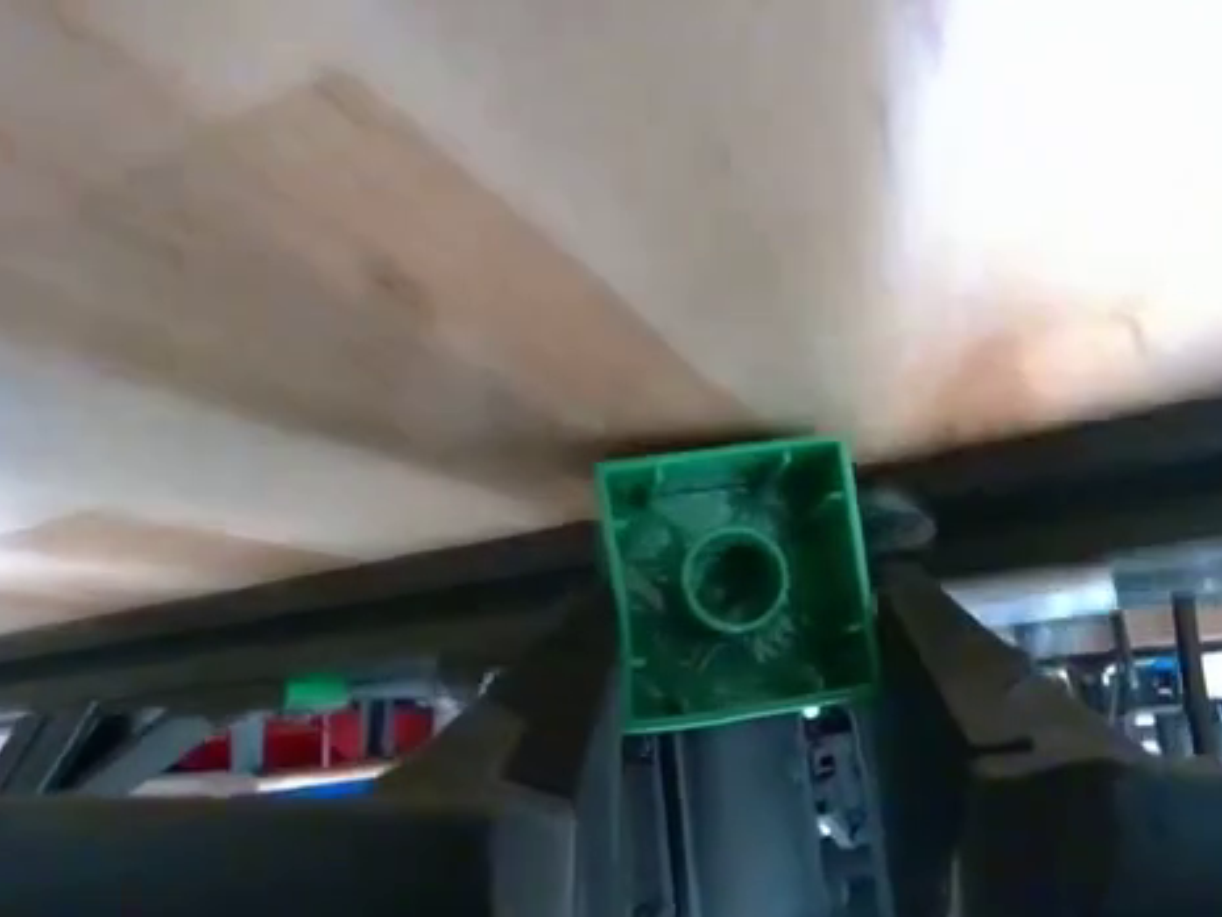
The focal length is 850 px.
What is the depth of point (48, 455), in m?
0.101
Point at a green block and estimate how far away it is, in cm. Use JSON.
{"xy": [729, 524], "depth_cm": 10.5}
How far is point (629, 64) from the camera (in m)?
0.049
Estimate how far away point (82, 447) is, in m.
0.099
